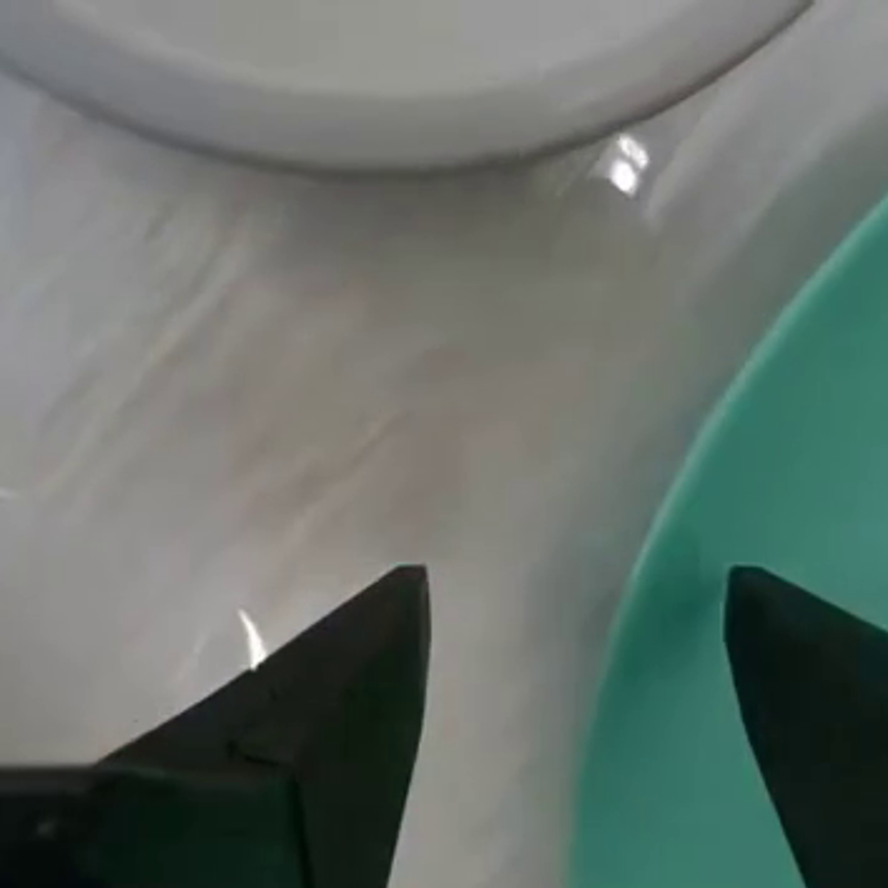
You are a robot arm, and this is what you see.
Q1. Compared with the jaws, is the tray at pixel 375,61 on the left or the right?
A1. left

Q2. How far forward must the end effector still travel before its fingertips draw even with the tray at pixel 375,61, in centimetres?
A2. 1.7 cm

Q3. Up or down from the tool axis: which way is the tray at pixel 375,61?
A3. up

